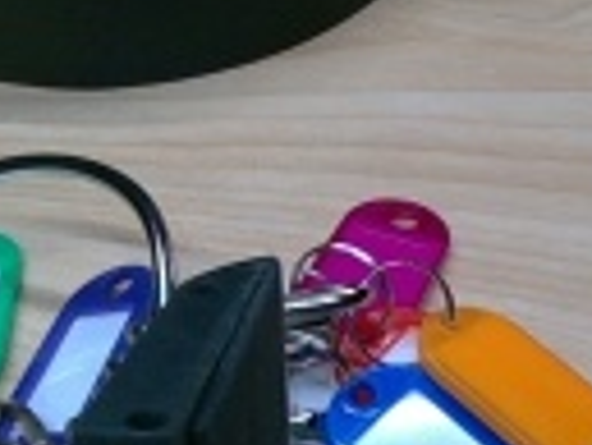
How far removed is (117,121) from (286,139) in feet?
0.14

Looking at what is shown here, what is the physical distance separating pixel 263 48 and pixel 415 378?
0.12m

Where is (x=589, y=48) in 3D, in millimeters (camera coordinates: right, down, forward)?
(72, -43, 241)

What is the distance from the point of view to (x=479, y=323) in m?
0.16

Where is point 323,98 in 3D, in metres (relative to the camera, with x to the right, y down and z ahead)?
(0.007, -0.029, 0.242)

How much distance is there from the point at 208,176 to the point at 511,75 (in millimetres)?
76

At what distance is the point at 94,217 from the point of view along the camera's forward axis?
0.22m

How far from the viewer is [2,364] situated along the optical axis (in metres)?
0.19

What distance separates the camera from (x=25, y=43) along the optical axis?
255 mm

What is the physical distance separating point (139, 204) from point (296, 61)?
91mm

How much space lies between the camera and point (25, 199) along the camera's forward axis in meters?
0.23

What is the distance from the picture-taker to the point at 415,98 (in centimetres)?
23.7

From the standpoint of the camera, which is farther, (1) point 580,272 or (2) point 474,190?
(2) point 474,190

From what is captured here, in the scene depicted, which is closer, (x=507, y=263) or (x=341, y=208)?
(x=507, y=263)

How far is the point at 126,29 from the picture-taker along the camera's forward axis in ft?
0.81

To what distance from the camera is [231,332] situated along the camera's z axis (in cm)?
8.8

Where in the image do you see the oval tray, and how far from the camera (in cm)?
[39,29], 25.0 cm
